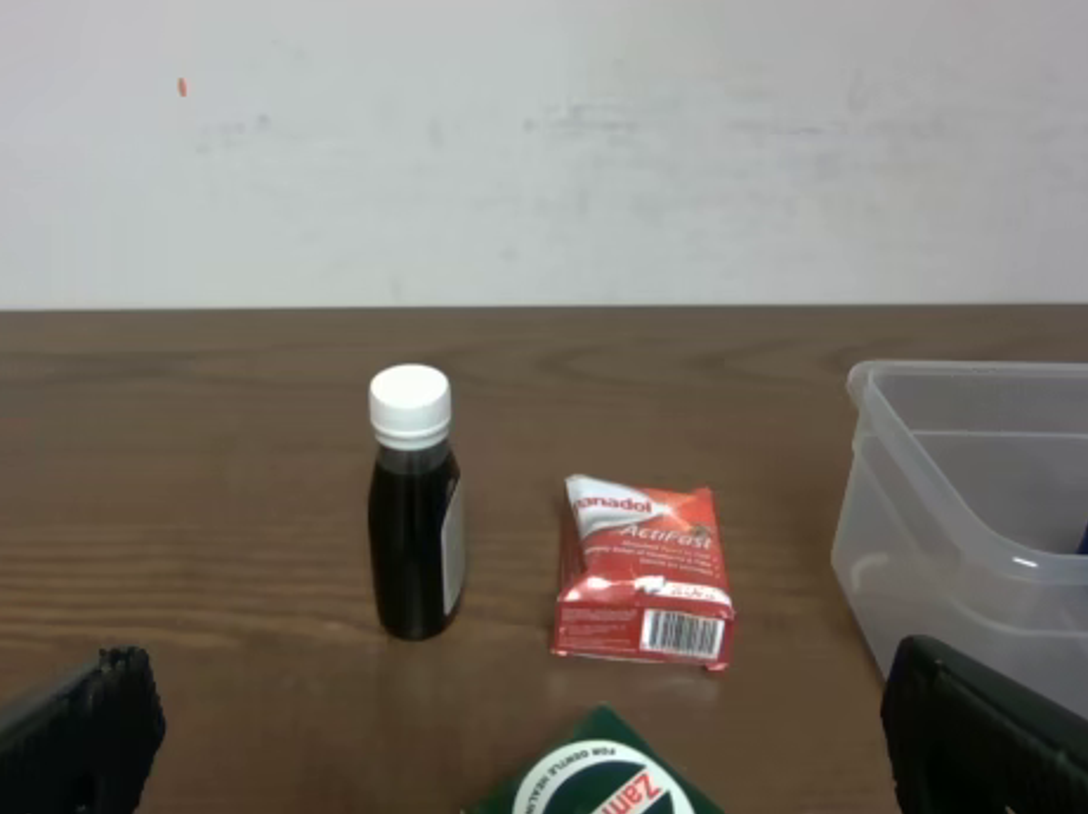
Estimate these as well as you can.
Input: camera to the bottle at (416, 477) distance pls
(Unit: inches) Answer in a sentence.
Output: From the lens, the bottle at (416, 477) is about 11.2in away.
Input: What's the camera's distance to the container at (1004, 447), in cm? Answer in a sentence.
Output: From the viewpoint of this photo, the container at (1004, 447) is 30.8cm away.
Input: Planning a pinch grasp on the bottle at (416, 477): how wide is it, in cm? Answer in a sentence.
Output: The width of the bottle at (416, 477) is 3.5cm.
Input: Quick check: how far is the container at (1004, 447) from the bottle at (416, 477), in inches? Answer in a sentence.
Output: Measured point to point, the container at (1004, 447) and the bottle at (416, 477) are 9.3in apart.
